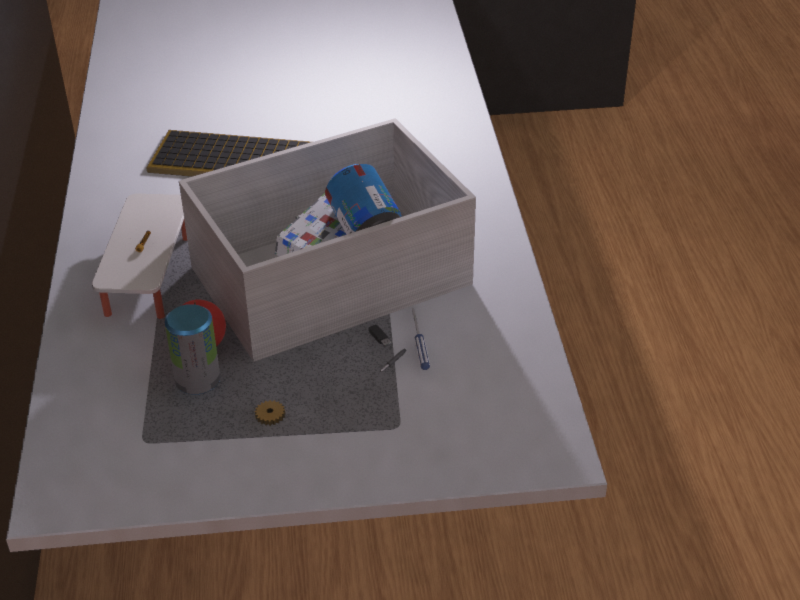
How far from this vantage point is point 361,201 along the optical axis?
5.944ft

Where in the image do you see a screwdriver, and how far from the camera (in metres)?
(421, 347), 1.823 metres

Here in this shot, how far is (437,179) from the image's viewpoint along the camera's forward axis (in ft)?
6.34

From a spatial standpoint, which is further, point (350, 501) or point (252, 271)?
point (252, 271)

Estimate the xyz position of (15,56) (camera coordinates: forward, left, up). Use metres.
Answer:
(2.422, 0.762, 0.482)

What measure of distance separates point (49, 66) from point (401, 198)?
1.10 metres

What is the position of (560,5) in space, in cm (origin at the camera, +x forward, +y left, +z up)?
(329.7, -43.3, 79.4)

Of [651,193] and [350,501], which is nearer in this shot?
[350,501]

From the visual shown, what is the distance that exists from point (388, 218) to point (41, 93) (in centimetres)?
118.5

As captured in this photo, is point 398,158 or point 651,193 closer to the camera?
point 398,158

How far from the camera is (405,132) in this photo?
6.532 feet

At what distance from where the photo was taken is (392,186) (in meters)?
2.10

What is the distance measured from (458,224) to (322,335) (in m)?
0.27

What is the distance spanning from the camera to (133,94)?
7.972ft

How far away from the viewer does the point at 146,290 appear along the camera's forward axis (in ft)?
6.04

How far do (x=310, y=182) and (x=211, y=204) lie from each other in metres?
0.17

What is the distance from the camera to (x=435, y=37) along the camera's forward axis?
2601 millimetres

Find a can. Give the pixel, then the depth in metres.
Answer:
(192, 349), 1.708 metres

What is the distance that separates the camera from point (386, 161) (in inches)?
81.02
